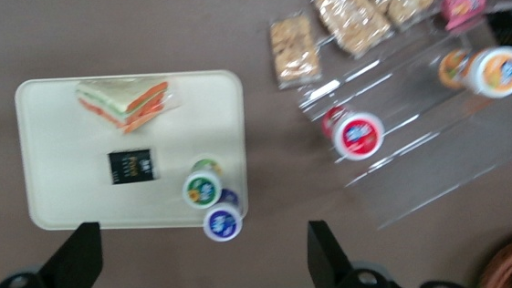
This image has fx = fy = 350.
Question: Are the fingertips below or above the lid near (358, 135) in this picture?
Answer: Below

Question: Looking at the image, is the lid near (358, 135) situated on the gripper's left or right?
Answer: Right

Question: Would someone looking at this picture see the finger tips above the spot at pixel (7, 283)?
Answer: Yes

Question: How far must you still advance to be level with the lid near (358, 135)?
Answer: Roughly 25.8cm

